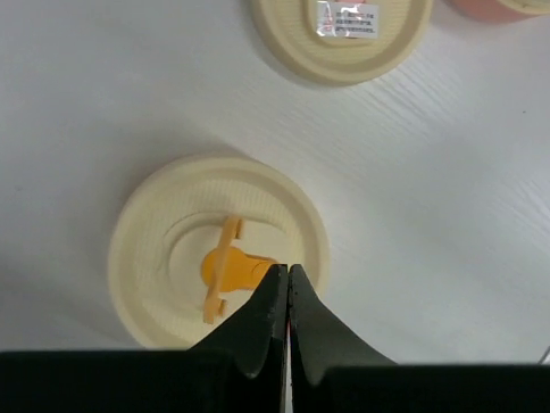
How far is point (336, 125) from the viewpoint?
0.986 ft

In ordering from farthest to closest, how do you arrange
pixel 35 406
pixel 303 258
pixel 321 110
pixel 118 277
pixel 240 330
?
1. pixel 321 110
2. pixel 303 258
3. pixel 118 277
4. pixel 240 330
5. pixel 35 406

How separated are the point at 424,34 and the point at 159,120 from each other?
187mm

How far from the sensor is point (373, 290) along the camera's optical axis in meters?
0.328

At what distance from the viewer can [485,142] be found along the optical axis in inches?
12.96

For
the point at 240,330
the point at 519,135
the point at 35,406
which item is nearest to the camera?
the point at 35,406

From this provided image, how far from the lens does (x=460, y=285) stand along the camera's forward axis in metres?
0.345

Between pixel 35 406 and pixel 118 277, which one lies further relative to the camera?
pixel 118 277

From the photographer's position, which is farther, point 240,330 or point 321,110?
point 321,110

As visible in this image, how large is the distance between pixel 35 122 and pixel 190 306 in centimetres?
14.0

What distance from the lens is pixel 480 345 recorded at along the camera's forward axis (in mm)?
360

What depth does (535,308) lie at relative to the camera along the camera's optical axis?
36.7cm

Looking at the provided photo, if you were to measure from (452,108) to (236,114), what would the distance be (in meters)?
0.157

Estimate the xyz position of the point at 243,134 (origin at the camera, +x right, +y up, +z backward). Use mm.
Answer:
(-20, 46, -287)

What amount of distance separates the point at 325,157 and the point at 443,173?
0.093 meters

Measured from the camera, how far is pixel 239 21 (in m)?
0.275

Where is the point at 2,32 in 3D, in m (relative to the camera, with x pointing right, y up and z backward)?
(-0.150, 0.096, -0.247)

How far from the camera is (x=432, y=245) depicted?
0.333 meters

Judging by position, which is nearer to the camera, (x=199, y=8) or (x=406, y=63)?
(x=199, y=8)

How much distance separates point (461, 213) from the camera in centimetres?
33.4

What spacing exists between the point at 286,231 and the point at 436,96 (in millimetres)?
161

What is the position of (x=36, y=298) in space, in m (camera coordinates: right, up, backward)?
(-0.147, -0.057, -0.274)

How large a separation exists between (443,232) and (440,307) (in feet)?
0.200
